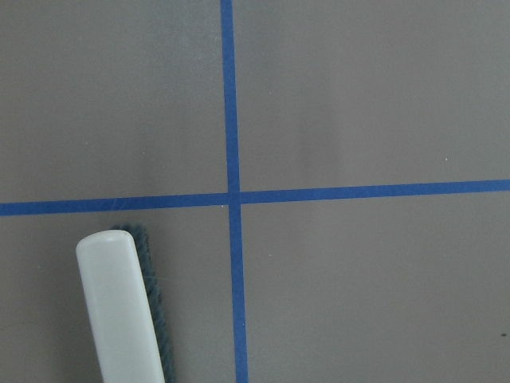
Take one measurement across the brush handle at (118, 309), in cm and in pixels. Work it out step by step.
Real size: about 3.7 cm
Edges: (90, 316), (147, 303)
Size in pixels = sqrt((147 - 90)^2 + (316 - 303)^2) = 58 px
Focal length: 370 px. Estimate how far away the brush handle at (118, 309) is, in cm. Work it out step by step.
Distance from the camera = focal length * real size / size in pixels = 370 * 3.7 / 58 = 23.6 cm
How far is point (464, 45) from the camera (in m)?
0.320
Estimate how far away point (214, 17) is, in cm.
30.1
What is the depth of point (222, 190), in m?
0.299
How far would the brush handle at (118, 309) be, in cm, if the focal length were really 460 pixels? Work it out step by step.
Distance from the camera = focal length * real size / size in pixels = 460 * 3.7 / 58 = 29.3 cm
